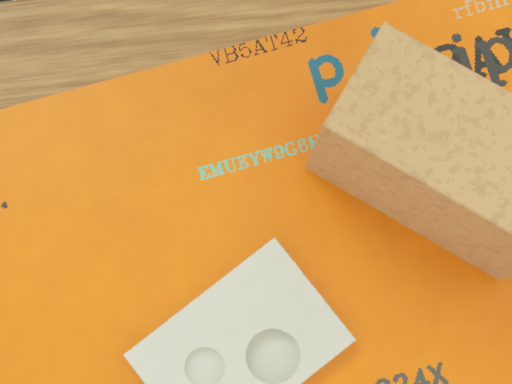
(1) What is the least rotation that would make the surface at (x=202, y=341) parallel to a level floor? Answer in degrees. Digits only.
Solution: 0
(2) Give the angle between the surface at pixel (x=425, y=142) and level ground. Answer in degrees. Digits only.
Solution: 0
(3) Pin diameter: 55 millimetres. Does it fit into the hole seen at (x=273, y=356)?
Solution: no
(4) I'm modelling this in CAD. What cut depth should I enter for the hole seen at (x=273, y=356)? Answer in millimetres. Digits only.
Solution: 7
